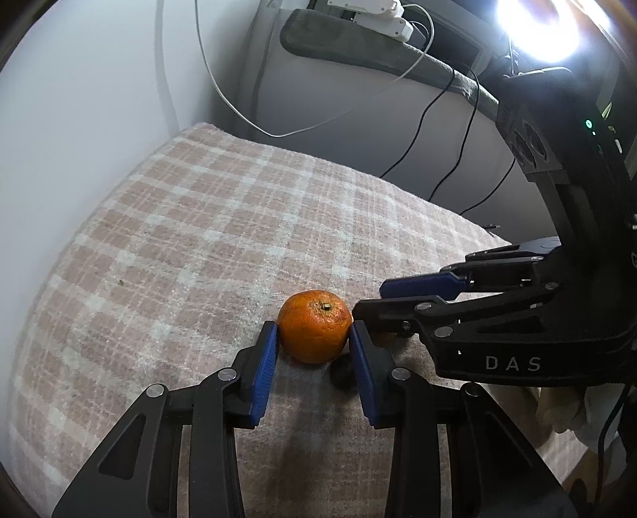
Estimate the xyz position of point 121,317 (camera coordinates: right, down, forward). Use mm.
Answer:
(-110, 32, 102)

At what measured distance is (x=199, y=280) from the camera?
136 mm

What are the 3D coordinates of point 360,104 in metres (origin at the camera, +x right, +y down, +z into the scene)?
(0.069, -0.251, 0.339)

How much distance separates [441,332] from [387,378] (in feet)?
0.082

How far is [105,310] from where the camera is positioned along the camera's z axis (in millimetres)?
100

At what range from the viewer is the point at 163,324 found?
4.37 inches

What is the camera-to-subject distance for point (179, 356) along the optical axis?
104 mm

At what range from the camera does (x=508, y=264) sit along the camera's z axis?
4.28 inches

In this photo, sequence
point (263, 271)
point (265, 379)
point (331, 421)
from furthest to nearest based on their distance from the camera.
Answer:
point (263, 271) → point (331, 421) → point (265, 379)

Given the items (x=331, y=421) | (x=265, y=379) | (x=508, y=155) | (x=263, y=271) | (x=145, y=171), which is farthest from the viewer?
(x=508, y=155)

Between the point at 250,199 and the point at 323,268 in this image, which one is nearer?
the point at 323,268

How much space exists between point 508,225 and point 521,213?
0.047 meters

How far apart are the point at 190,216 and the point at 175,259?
41mm

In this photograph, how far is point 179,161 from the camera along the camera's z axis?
0.199 m

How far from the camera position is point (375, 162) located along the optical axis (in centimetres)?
41.3

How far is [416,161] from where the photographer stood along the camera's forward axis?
39.7 cm

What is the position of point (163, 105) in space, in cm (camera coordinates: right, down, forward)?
(-15.7, -15.8, 17.8)

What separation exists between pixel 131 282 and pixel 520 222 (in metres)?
0.684

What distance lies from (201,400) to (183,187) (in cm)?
17.7

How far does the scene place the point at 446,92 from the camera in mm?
290

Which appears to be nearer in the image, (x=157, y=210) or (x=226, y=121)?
(x=157, y=210)

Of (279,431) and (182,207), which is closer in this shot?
(279,431)

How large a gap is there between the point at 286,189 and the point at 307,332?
149 millimetres
